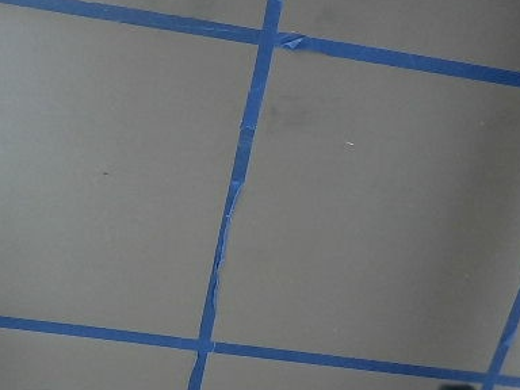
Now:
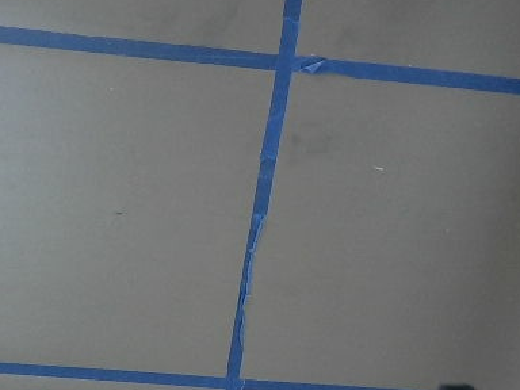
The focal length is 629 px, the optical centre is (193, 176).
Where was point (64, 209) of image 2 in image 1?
[53, 166]
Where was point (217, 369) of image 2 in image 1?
[190, 330]
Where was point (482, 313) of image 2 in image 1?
[441, 288]
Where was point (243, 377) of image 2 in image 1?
[214, 339]
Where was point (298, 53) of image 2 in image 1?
[280, 29]
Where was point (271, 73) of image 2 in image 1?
[254, 47]
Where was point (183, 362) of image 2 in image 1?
[158, 322]
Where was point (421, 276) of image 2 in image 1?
[386, 249]
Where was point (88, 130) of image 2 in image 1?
[81, 91]
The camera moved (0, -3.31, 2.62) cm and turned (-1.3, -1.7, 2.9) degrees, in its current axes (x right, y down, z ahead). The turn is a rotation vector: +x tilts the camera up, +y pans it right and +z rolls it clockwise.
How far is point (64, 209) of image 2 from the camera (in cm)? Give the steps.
Match in image 1: (53, 166)
Lens distortion: small
Without the rotation = (53, 166) rotated by (1.3, 1.7, -2.9) degrees = (72, 158)
Disparity in y = 158 - 209 = -51 px
Pixels from centre = 158 - 176 = -18 px
Depth = (focal length * move down - pixels from centre * move ahead) / disparity = (629 * (-3.31) - (-18) * 2.62) / (-51) = (-2081.99 - (-47.16)) / (-51) = -2034.83 / (-51) = 39.9 cm
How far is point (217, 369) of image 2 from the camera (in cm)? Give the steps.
Match in image 1: (190, 330)
Lens distortion: small
Without the rotation = (190, 330) rotated by (1.3, 1.7, -2.9) degrees = (216, 315)
Disparity in y = 315 - 369 = -54 px
Pixels from centre = 315 - 176 = 139 px
Depth = (focal length * move down - pixels from centre * move ahead) / disparity = (629 * (-3.31) - 139 * 2.62) / (-54) = (-2081.99 - 364.18) / (-54) = -2446.17 / (-54) = 45.3 cm
